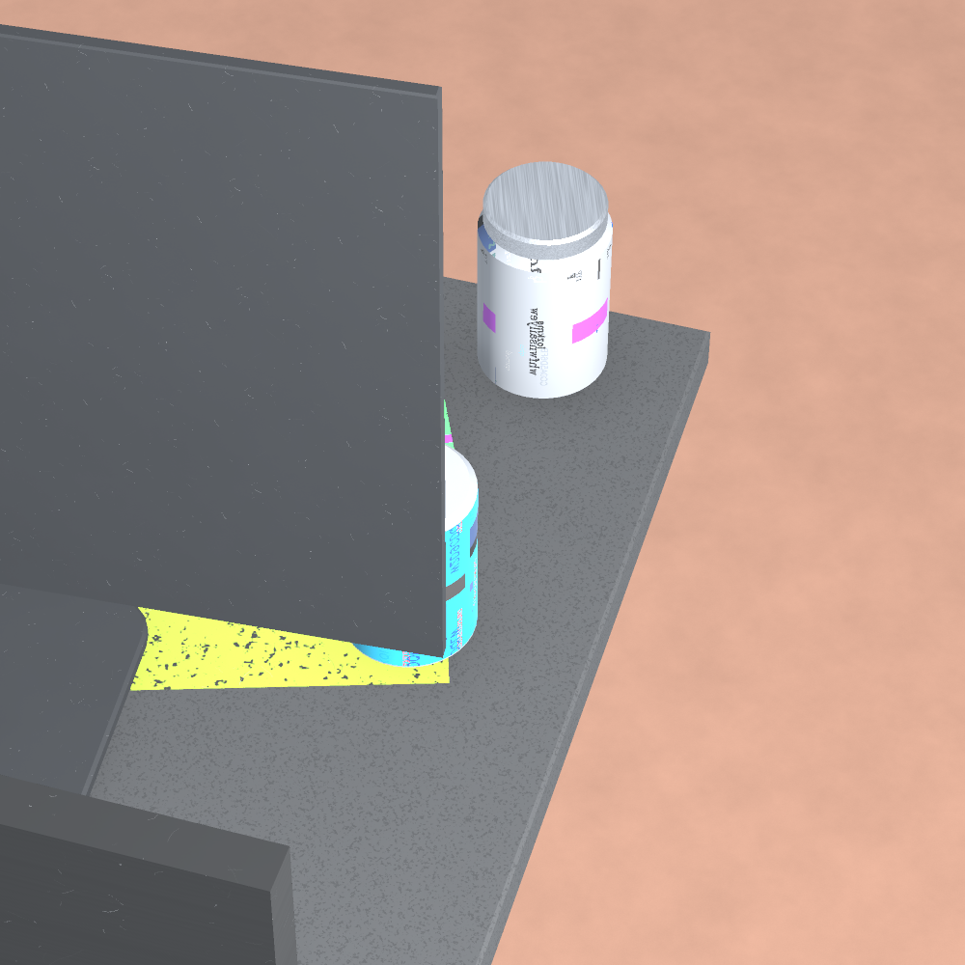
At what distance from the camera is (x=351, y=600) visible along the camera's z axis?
155.8 cm

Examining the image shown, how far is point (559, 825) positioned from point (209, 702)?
82.4cm

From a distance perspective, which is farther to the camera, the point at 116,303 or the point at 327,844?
the point at 327,844

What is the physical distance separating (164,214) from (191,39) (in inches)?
70.39

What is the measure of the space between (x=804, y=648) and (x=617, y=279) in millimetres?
465

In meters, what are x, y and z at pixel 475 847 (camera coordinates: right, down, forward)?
(-0.004, 0.187, 1.632)

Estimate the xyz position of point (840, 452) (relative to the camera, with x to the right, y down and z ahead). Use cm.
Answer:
(31.1, -2.6, 276.1)

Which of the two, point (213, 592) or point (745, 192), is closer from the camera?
point (213, 592)

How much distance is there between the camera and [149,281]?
1429mm

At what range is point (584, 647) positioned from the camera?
1725 millimetres

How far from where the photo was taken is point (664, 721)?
2554 mm

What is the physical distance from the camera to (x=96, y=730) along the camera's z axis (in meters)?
1.671

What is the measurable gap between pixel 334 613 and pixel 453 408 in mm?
307

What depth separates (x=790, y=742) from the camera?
8.331ft

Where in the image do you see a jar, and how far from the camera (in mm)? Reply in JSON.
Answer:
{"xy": [543, 280], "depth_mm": 1780}

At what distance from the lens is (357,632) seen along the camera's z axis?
1574mm

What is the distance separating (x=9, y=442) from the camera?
1528mm

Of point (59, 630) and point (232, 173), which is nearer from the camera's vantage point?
point (232, 173)
